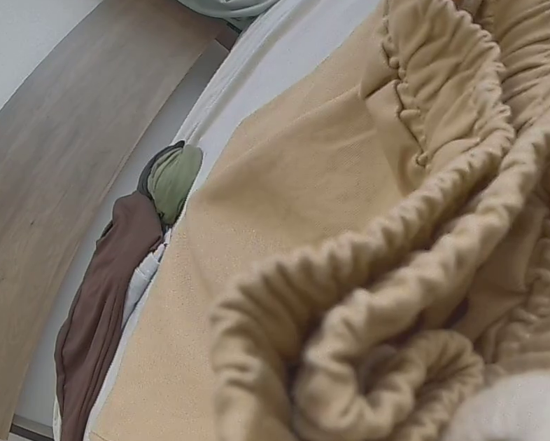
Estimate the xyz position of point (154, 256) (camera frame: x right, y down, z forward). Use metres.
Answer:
(-0.151, 0.043, 0.454)

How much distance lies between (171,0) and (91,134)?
24.05 inches

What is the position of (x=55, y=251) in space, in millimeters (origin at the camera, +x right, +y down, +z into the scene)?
(-578, 70, 916)

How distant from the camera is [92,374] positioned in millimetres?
439

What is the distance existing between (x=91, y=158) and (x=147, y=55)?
1.340ft

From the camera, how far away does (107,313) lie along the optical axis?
46.0 centimetres

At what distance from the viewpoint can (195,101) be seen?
48.31 inches

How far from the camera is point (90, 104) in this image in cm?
105.9

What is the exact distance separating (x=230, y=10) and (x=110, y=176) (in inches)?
27.36

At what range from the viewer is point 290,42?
48.1 cm

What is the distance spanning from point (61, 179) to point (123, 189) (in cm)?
17.5

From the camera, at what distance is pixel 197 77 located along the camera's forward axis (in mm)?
1254

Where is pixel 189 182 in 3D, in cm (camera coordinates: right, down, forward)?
(-11.9, -5.2, 51.1)

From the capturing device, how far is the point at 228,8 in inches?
47.93

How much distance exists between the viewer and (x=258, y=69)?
56.9cm

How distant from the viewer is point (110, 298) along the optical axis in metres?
0.464
